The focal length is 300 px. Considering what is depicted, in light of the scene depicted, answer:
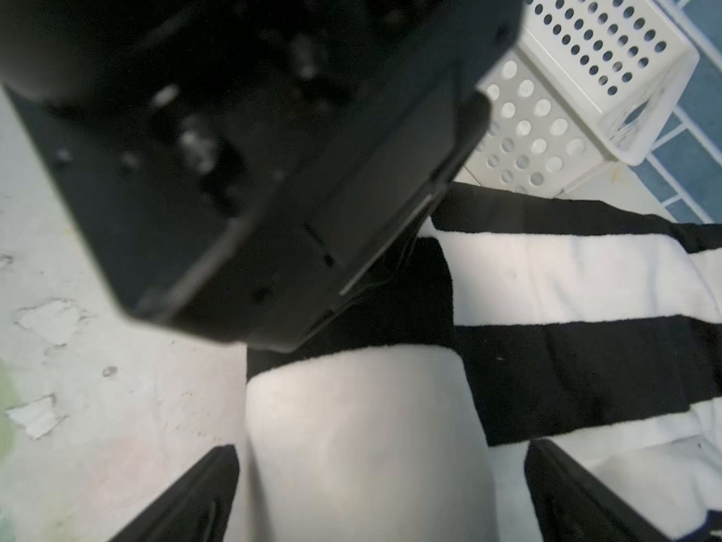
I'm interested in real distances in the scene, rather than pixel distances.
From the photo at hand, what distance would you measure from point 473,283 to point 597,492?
0.126 metres

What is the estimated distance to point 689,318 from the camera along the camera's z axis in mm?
222

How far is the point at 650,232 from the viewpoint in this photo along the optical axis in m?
0.231

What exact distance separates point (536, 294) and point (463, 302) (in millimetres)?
57

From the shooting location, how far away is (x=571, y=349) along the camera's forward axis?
0.183 meters

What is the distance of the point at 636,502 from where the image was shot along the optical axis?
0.164 m

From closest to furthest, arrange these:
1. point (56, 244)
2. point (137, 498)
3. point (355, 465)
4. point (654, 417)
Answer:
1. point (355, 465)
2. point (137, 498)
3. point (56, 244)
4. point (654, 417)

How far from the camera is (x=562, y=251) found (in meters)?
0.207

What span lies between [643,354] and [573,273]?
0.067 m

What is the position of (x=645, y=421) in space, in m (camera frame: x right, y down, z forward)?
(0.177, 0.087, 0.181)

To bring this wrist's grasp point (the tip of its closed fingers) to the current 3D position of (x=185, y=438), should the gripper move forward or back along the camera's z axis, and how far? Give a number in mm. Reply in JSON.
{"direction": "forward", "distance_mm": 38}

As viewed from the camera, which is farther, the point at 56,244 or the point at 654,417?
the point at 654,417

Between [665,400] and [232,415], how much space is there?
0.260 m

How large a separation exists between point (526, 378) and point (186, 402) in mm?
176

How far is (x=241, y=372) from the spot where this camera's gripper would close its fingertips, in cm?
8.2

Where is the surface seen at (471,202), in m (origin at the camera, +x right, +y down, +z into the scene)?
(0.073, -0.042, 0.198)

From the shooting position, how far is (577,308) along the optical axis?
0.644 ft

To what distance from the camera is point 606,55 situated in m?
0.325

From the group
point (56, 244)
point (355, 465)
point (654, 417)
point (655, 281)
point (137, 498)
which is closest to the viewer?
point (355, 465)

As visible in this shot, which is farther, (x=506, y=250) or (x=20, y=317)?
(x=506, y=250)

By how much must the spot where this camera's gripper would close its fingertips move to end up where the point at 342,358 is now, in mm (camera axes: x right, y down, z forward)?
(-10, -27, 3)

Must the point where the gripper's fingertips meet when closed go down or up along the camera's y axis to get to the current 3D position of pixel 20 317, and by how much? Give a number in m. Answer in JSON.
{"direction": "up", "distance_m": 0.035}

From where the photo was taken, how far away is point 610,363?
185 mm

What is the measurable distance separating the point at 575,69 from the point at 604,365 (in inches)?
12.82

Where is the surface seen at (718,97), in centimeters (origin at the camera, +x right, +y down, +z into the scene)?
(35.0, -15.9, 28.8)

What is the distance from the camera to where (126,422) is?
0.422 ft

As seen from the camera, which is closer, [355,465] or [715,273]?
[355,465]
